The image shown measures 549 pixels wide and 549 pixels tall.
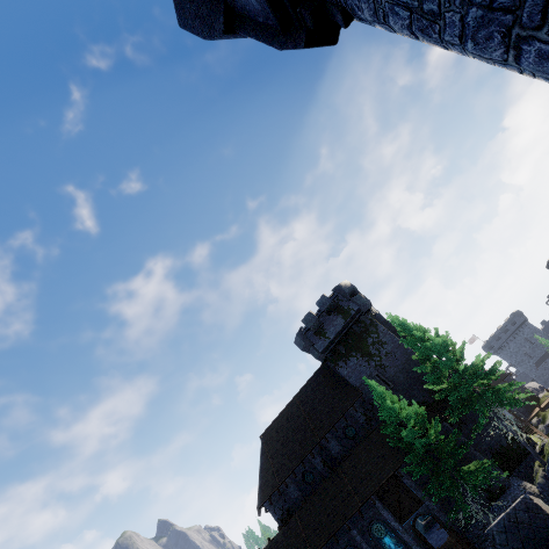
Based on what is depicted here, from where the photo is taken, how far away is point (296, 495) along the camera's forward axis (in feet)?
109

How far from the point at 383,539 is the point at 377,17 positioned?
108 ft

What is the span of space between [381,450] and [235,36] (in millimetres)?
30003

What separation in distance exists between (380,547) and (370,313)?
63.3 feet

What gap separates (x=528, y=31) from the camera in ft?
14.1

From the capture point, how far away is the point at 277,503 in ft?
112

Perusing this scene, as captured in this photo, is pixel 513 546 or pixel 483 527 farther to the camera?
pixel 483 527

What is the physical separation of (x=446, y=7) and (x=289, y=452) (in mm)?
37012

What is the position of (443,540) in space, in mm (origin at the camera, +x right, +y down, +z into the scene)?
(13538, 21341, 28316)

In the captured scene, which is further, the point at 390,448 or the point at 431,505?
the point at 390,448

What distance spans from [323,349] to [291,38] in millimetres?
31048

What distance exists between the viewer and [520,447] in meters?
27.4

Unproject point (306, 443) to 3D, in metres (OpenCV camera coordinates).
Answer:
(3.12, 16.37, 34.30)

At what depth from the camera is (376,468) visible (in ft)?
93.9

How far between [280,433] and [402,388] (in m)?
13.7

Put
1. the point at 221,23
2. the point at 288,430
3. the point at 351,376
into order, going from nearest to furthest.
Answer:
the point at 221,23
the point at 351,376
the point at 288,430

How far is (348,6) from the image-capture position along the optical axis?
6004mm

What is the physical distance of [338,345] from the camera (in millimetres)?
35642

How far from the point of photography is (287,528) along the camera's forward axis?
1237 inches

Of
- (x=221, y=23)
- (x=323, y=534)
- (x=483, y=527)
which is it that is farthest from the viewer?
(x=323, y=534)

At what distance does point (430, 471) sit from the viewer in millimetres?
26931

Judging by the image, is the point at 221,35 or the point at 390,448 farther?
the point at 390,448

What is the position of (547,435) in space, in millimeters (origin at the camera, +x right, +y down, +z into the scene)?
(38963, 23362, 52506)
